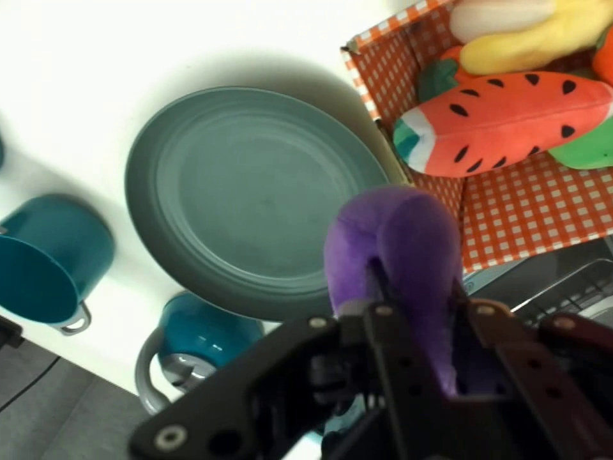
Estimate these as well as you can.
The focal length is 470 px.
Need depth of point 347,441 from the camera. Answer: Estimated at 0.085 meters.
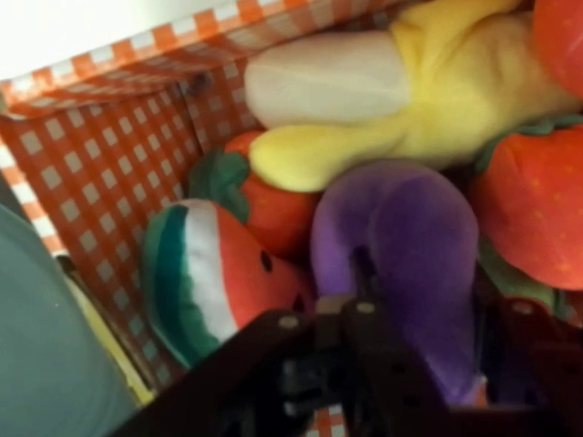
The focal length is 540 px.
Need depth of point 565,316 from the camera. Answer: Estimated at 0.204 meters.
